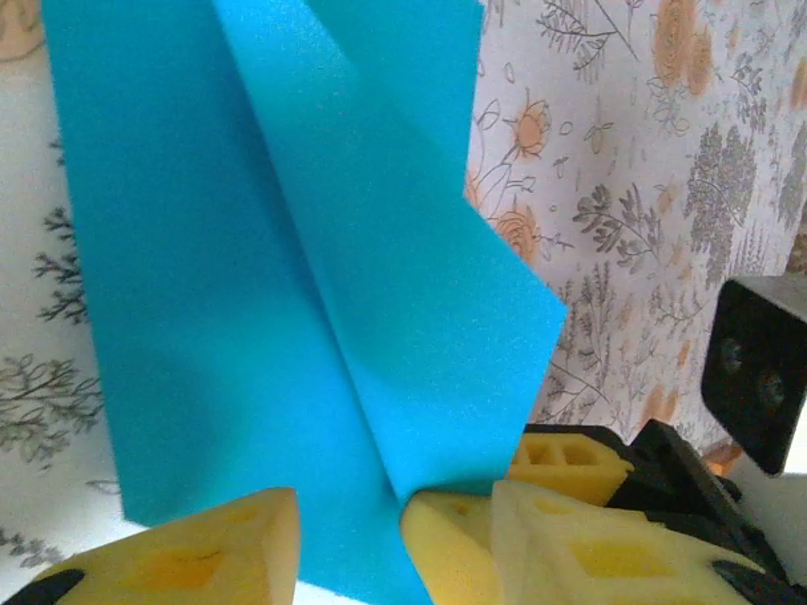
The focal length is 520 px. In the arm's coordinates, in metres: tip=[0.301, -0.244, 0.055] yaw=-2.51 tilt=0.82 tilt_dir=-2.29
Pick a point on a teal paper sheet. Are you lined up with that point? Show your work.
Teal paper sheet: pixel (315, 325)
Where the gripper would land if it went straight down: (284, 443)
Error right in the picture ≈ 0.009 m
Error up in the picture ≈ 0.027 m
Picture right, in the arm's axes = (cos(yaw), sin(yaw)) = (cos(-2.51), sin(-2.51)) = (-0.807, -0.590)
Picture up, in the arm's axes = (-sin(yaw), cos(yaw)) = (0.590, -0.807)
Move = error right * picture right + error up * picture up = 0.009 * (-0.807, -0.590) + 0.027 * (0.590, -0.807) = (0.009, -0.027) m
New position = tip + move = (0.301, -0.244) + (0.009, -0.027) = (0.310, -0.271) m
Distance to move = sqrt(0.009^2 + (-0.027)^2) = 0.028 m
Lined up (within 0.02 m)? 0.028 >= 0.02, so no
